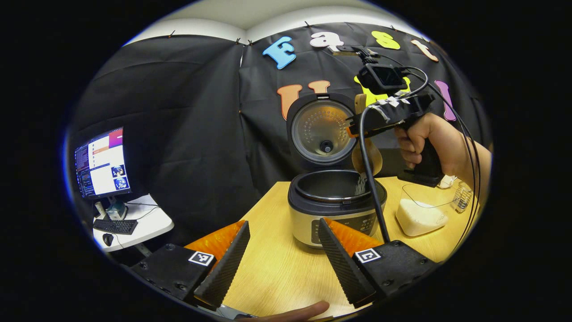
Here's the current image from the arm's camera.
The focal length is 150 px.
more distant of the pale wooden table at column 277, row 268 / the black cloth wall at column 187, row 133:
the black cloth wall
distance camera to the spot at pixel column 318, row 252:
256 millimetres
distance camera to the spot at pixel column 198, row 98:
612 millimetres
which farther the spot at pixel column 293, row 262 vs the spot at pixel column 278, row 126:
the spot at pixel column 278, row 126
